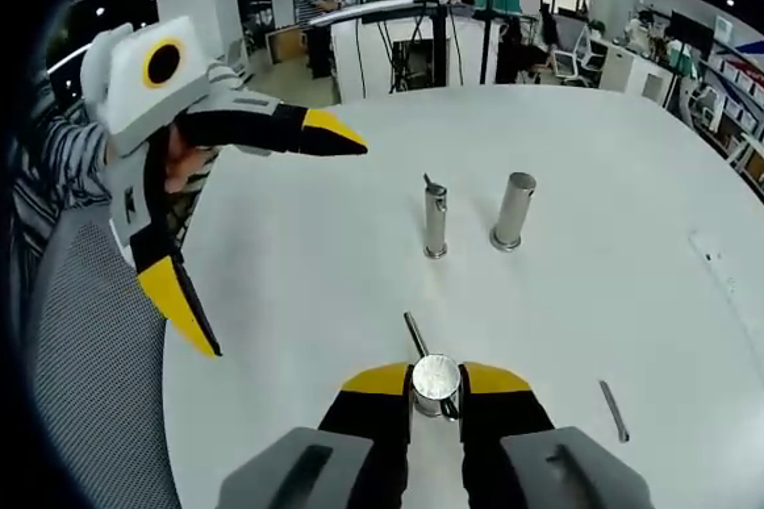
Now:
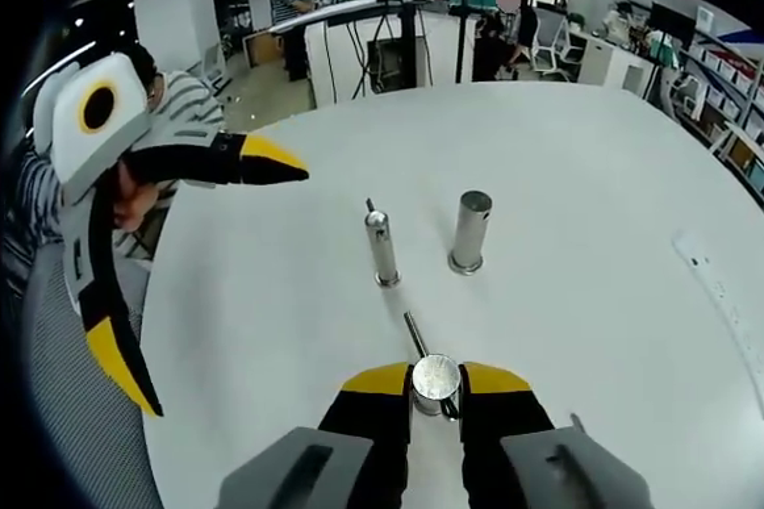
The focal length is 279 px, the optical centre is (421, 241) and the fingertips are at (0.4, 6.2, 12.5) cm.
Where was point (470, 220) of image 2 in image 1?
[515, 197]
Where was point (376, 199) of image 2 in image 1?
[430, 175]
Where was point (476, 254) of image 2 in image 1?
[517, 232]
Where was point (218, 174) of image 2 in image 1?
[277, 142]
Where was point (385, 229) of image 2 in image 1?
[443, 199]
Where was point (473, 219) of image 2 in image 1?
[519, 197]
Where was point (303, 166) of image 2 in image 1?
[362, 141]
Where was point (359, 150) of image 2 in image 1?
[400, 139]
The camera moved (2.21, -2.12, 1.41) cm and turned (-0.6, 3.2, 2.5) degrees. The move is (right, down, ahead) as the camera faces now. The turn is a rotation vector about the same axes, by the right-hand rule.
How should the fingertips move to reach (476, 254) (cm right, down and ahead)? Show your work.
Match in image 1: (517, 232)
Lens distortion: small
Corrected for the turn = (517, 232) rotated by (0.6, -3.2, -2.5) degrees = (499, 225)
Disparity in y = 225 - 254 = -29 px
Pixels from centre = 225 - 241 = -16 px
Depth = (focal length × move down - pixels from centre × move ahead) / disparity = (279 × (-2.12) - (-16) × 1.41) / (-29) = (-591.48 - (-22.56)) / (-29) = -568.92 / (-29) = 19.6 cm
Right of the camera = (x - centre x) × depth / focal length = (476 - 421) × 19.6 / 279 = 3.9 cm
Down from the camera = (y - centre y) × depth / focal length = (254 - 241) × 19.6 / 279 = 0.9 cm
Offset = (right, down, depth) - fingertips = (3.9, 0.9, 19.6) - (0.4, 6.2, 12.5) = (3.5, -5.3, 7.1) cm
If I closed now, would that point be between the fingertips? no
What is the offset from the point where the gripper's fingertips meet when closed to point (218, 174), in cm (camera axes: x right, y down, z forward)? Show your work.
Match in image 1: (277, 142)
Lens distortion: too large to triangulate
Depth by eye ≈ 13.7 cm
Right of the camera ≈ -12.7 cm
Down from the camera ≈ -4.2 cm
Offset = (right, down, depth) - fingertips = (-12.7, -4.2, 13.7) - (0.4, 6.2, 12.5) = (-13.1, -10.4, 1.2) cm
If I closed now, would that point be between the fingertips? no
